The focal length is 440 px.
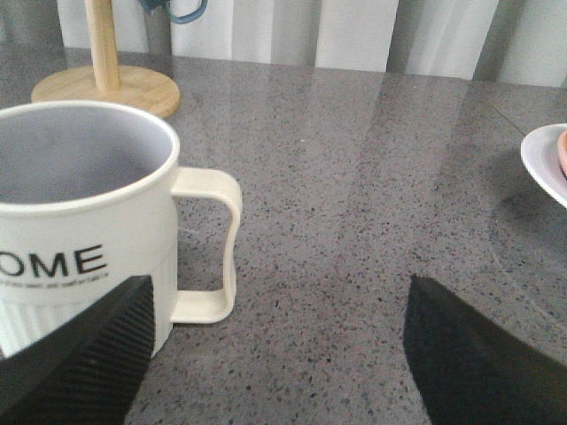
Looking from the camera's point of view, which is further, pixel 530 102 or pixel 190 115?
pixel 530 102

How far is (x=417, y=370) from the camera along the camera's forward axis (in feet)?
0.356

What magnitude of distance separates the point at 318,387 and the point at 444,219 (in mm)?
174

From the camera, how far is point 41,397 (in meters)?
0.063

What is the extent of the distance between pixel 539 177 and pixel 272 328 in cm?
22.0

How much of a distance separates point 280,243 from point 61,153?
5.37 inches

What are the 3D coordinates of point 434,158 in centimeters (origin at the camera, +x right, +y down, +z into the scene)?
(14.1, -4.0, 40.0)

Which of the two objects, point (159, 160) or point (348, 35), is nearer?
point (159, 160)

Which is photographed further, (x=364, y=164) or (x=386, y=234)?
(x=364, y=164)

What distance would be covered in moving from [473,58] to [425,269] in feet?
1.394

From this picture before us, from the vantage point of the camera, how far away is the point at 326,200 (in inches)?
12.82

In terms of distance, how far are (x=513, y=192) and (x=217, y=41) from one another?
1.270 ft

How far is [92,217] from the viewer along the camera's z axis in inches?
5.48

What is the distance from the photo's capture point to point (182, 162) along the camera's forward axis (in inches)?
13.82

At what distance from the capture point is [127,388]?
98 millimetres

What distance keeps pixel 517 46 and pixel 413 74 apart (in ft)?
0.484

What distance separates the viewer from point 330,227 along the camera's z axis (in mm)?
299

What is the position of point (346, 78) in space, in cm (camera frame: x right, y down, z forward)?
(8.4, -15.7, 55.4)

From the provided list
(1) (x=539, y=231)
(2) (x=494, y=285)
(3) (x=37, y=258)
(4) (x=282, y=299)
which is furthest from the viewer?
(1) (x=539, y=231)

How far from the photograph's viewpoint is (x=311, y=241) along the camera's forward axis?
28.5 cm

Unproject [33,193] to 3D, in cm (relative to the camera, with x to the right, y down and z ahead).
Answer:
(-11.2, -0.4, 19.8)

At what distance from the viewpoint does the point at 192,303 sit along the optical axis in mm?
214

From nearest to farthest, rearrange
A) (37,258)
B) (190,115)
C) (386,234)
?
(37,258), (386,234), (190,115)
